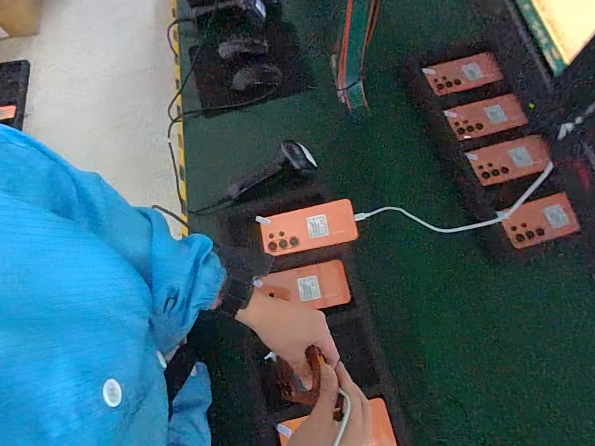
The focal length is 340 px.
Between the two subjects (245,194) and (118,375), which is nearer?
(118,375)

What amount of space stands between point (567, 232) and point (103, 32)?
214.1 cm

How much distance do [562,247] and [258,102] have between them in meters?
0.63

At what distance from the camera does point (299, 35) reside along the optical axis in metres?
0.76

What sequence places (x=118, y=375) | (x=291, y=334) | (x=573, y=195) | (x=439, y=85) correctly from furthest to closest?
(x=439, y=85)
(x=573, y=195)
(x=291, y=334)
(x=118, y=375)

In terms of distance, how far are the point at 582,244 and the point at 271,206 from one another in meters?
0.54

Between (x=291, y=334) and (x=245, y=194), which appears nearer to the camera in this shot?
(x=291, y=334)

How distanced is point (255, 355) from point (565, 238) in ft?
1.89

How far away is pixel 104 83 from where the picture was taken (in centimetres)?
173.3

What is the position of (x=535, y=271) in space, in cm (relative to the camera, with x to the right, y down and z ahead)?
(40.8, 8.4, 58.7)

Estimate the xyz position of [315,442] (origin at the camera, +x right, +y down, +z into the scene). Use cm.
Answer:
(1.8, 22.3, 34.8)

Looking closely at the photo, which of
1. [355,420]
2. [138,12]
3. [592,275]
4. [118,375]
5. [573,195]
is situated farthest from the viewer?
[138,12]

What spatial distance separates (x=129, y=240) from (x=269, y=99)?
487 millimetres

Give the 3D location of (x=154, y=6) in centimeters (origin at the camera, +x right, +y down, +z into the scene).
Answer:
(-75.5, -114.0, 180.4)

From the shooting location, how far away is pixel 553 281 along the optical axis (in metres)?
0.57

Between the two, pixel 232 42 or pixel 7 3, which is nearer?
pixel 232 42

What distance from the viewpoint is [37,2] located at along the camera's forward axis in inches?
66.05

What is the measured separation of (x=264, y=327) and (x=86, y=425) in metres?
0.21

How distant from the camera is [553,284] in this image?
566 millimetres

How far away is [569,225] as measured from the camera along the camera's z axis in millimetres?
616

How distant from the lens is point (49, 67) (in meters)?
1.68

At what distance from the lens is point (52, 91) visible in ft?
5.46

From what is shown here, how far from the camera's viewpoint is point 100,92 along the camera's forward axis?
173.1 centimetres
